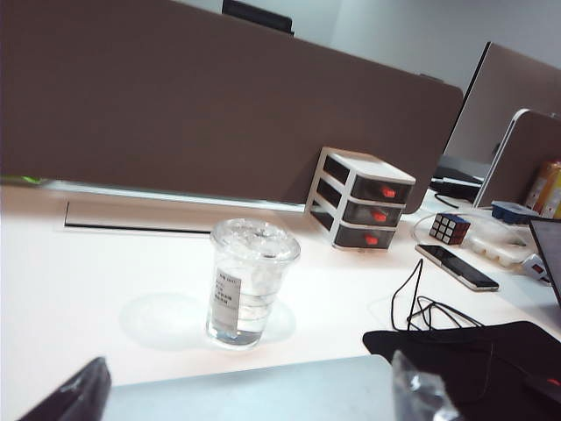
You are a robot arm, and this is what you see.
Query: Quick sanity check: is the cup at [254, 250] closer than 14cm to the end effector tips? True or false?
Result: False
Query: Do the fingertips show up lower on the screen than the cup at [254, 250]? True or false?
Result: True
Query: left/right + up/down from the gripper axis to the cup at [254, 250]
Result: 2.6cm left / 14.3cm down
